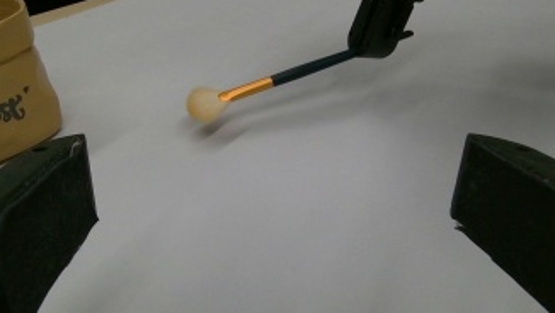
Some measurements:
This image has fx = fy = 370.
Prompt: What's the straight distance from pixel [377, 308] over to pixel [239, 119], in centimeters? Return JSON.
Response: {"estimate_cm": 14.5}

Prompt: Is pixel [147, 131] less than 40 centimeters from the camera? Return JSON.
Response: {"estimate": true}

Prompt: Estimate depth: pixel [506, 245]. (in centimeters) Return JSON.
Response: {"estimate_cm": 8.2}

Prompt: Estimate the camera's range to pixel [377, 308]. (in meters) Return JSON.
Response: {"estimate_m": 0.151}

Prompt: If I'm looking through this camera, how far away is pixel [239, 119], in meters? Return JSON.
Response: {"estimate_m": 0.249}

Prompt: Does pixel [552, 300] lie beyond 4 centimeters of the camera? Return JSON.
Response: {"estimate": true}

